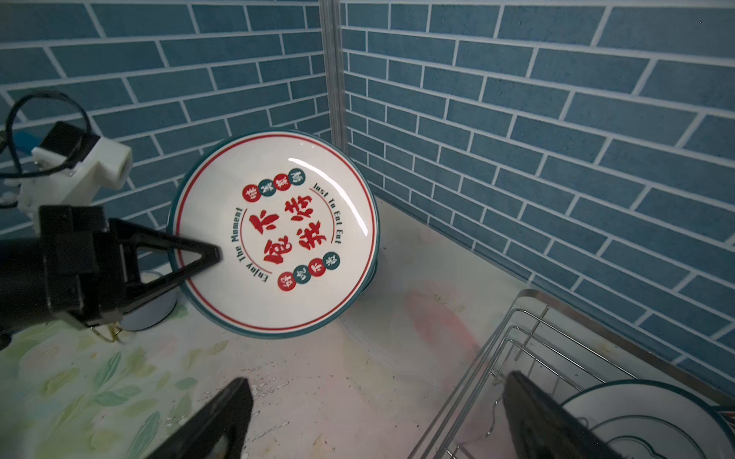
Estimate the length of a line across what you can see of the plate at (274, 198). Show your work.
Actual size ~ 18.4 cm
Edge pixels: (251, 134), (300, 334)
Size in pixels = sqrt((300 - 251)**2 + (334 - 134)**2) = 206 px
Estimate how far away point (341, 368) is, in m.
0.375
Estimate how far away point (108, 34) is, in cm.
37.6
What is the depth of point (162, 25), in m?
0.409
